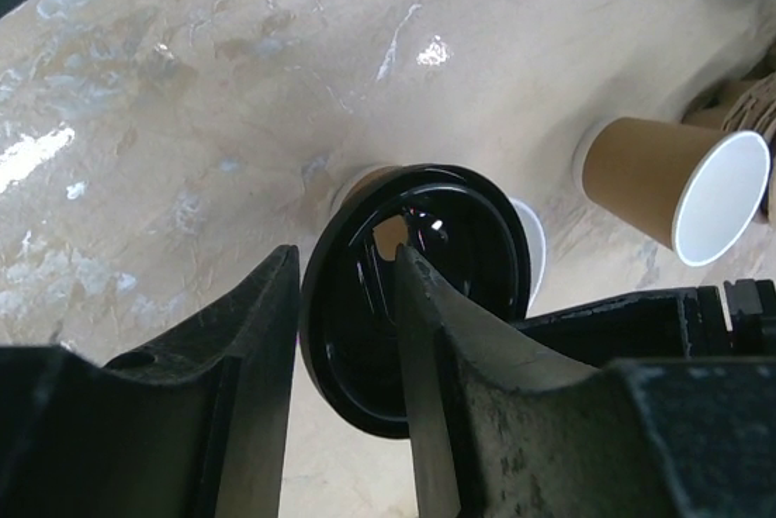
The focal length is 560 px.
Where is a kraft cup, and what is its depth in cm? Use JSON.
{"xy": [685, 185], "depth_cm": 31.5}
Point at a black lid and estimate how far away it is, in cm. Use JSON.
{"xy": [463, 224], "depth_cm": 19.4}
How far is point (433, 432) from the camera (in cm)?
8.1
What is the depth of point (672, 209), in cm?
32.0
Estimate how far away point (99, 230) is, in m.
0.259
